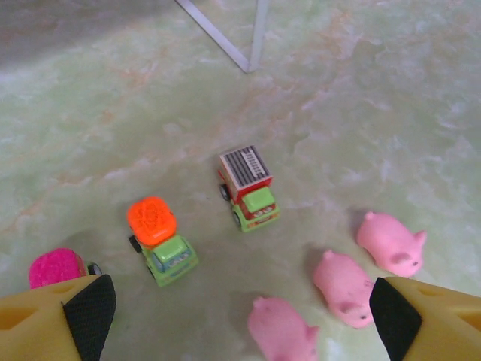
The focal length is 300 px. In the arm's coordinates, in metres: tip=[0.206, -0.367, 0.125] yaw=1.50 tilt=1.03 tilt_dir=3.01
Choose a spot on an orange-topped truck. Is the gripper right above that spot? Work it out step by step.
Orange-topped truck: pixel (169, 255)
Where the gripper would land: (225, 309)
Gap right in the picture: about -0.036 m
Gap up in the picture: about 0.027 m
Picture right, in the arm's axes = (cos(yaw), sin(yaw)) = (cos(1.50), sin(1.50)) = (0.071, 0.997)
Picture up, in the arm's axes = (-sin(yaw), cos(yaw)) = (-0.997, 0.071)
Move = gap right * picture right + gap up * picture up = -0.036 * (0.071, 0.997) + 0.027 * (-0.997, 0.071) = (-0.029, -0.034) m
New position = tip + move = (0.206, -0.367) + (-0.029, -0.034) = (0.177, -0.401) m
Length of the move = sqrt((-0.029)^2 + (-0.034)^2) = 0.045 m
Lined up (within 0.02 m)? 0.045 >= 0.02, so no
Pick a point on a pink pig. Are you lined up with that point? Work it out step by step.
Pink pig: pixel (279, 331)
Where the gripper would land: (225, 309)
Gap right in the picture: about 0.029 m
Gap up in the picture: about -0.013 m
Picture right, in the arm's axes = (cos(yaw), sin(yaw)) = (cos(1.50), sin(1.50)) = (0.071, 0.997)
Picture up, in the arm's axes = (-sin(yaw), cos(yaw)) = (-0.997, 0.071)
Move = gap right * picture right + gap up * picture up = 0.029 * (0.071, 0.997) + (-0.013) * (-0.997, 0.071) = (0.015, 0.028) m
New position = tip + move = (0.206, -0.367) + (0.015, 0.028) = (0.221, -0.339) m
Length of the move = sqrt(0.015^2 + 0.028^2) = 0.032 m
Lined up (within 0.02 m)? 0.032 >= 0.02, so no
